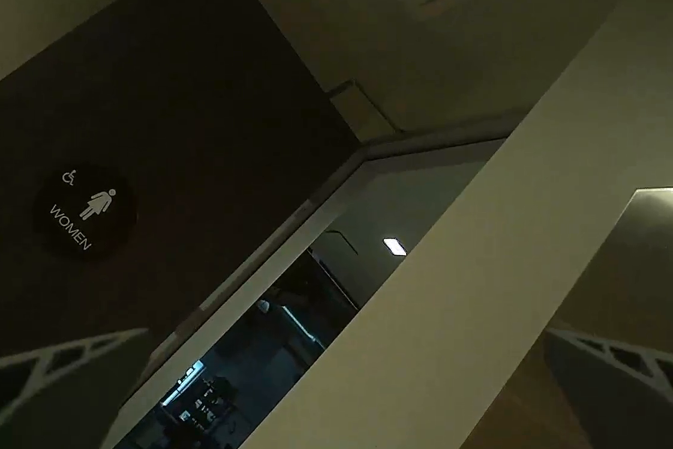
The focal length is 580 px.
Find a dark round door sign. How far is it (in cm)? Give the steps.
Location: (83, 207)
Endpoints: (35, 200), (134, 222)
Apparent size = sqrt((134 - 35)^2 + (222 - 200)^2) = 101 px
Real size: about 29.0 cm
Depth = focal length * real size / apparent size = 580 * 29.0 / 101 = 166.5 cm
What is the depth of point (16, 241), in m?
1.588
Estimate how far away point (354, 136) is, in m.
2.201
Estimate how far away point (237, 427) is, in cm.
427.4
